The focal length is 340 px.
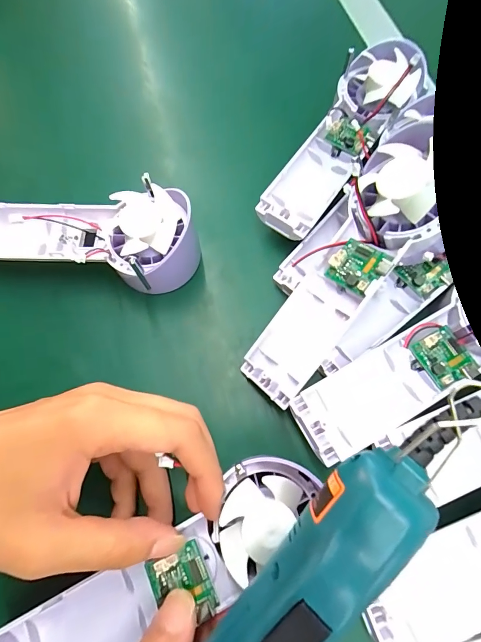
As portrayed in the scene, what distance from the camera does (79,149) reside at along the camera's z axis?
40.15 inches

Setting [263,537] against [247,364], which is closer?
[263,537]

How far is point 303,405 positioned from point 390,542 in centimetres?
9.1

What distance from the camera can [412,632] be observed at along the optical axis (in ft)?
0.540

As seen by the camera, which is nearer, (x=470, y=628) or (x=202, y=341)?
(x=470, y=628)

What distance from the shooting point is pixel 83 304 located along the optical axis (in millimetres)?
264

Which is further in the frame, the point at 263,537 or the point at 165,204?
the point at 165,204

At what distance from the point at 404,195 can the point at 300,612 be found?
194 mm

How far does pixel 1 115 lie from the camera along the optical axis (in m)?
0.865

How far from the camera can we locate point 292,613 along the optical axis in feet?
0.373

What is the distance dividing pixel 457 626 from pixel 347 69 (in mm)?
366

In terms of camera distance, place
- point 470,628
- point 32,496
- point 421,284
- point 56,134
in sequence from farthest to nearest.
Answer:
point 56,134 > point 421,284 > point 470,628 > point 32,496

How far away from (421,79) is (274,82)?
0.746 metres

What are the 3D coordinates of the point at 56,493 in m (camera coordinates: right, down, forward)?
(-0.078, 0.073, 0.145)

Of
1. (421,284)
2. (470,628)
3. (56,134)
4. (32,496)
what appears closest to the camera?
(32,496)

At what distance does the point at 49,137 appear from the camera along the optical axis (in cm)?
94.3

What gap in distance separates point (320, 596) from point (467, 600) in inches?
4.51

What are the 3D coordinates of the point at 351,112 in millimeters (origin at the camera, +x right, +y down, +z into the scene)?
(87, -164, 270)

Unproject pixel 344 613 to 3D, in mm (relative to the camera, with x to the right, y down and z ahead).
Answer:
(33, 92, 108)

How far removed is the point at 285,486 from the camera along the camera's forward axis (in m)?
0.169

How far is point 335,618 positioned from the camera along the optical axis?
0.108m

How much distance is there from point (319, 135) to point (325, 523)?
25.9cm

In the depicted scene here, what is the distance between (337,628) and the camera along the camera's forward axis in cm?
10.7
